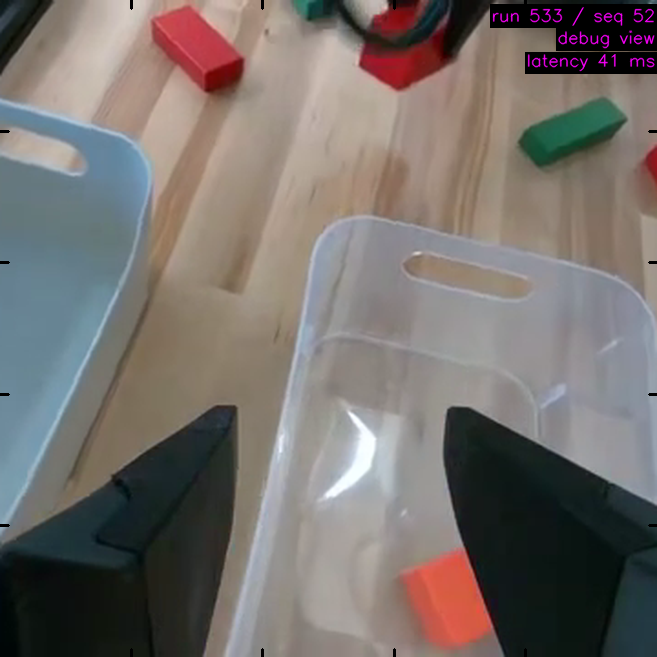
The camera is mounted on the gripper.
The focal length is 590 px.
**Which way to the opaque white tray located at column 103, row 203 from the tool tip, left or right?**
left

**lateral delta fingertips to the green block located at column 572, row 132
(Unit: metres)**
right 0.165m

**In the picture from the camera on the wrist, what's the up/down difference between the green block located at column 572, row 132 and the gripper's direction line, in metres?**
up 0.048m

